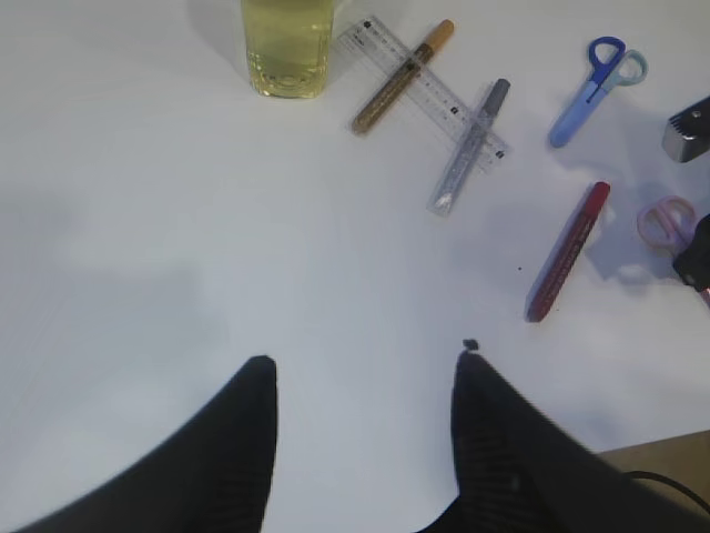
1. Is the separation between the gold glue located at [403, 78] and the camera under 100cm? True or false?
true
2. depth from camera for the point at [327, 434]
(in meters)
0.368m
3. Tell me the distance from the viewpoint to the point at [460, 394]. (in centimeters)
10.9cm
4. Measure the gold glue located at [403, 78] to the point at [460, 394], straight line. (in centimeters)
36.8cm
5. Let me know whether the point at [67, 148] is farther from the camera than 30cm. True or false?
true
